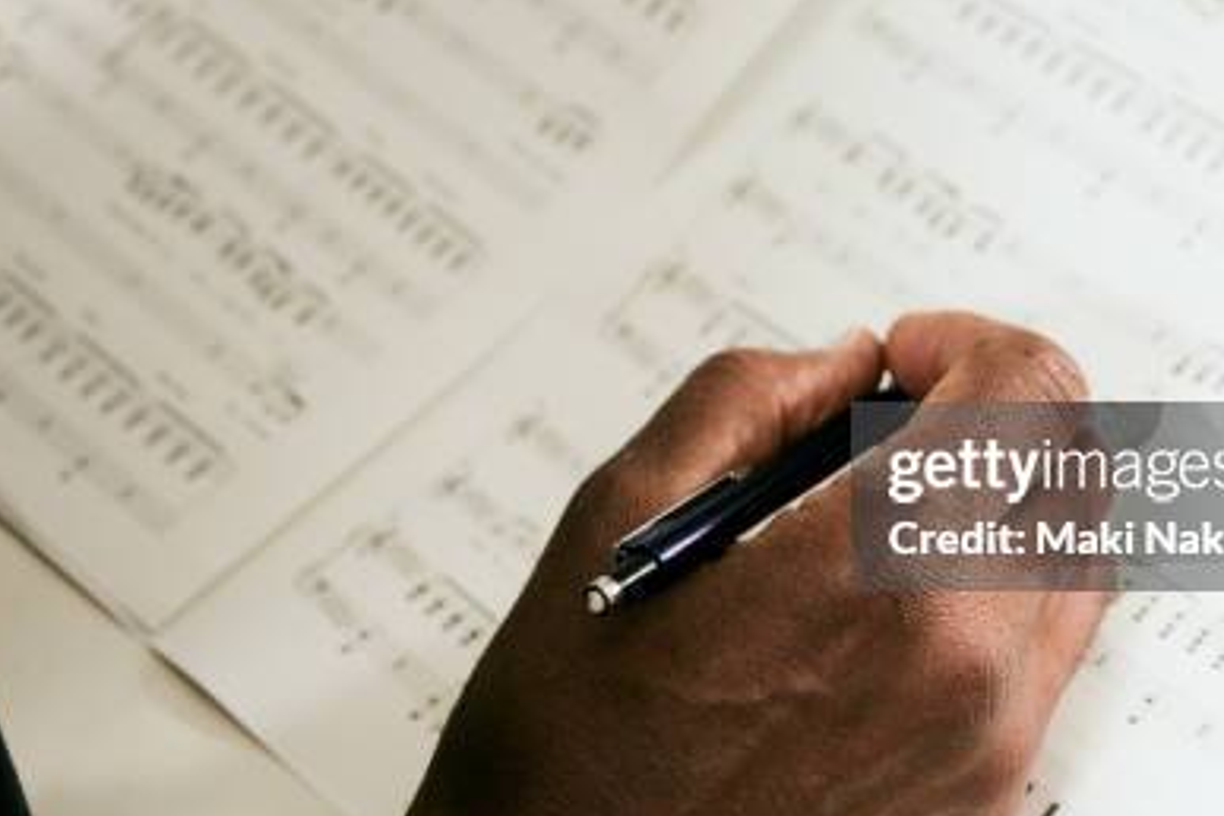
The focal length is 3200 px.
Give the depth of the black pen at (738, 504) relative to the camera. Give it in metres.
Approx. 0.607 metres.

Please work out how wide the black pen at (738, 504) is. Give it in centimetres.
Approx. 1.1 centimetres.

